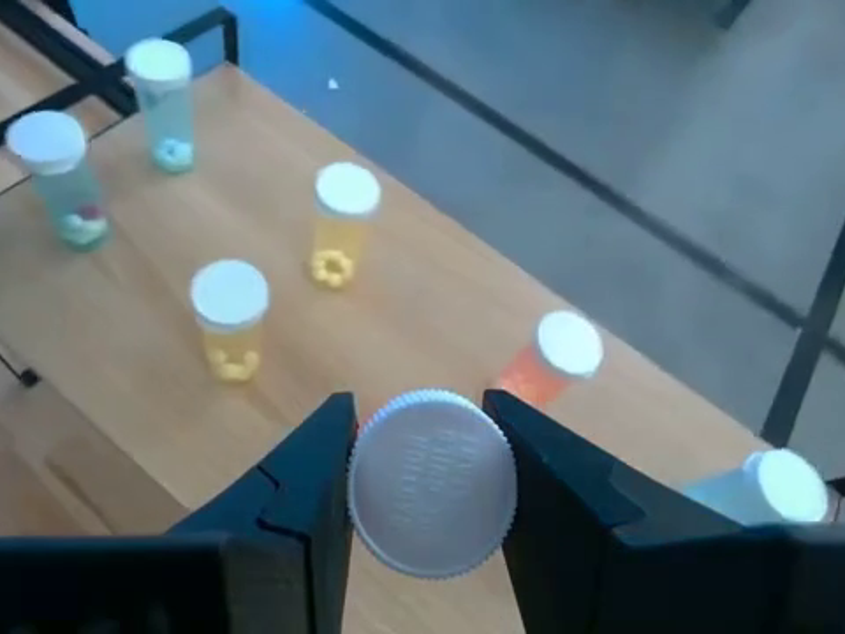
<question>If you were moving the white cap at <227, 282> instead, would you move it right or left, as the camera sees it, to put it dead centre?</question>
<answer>Right</answer>
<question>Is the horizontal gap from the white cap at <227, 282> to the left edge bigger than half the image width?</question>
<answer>No</answer>
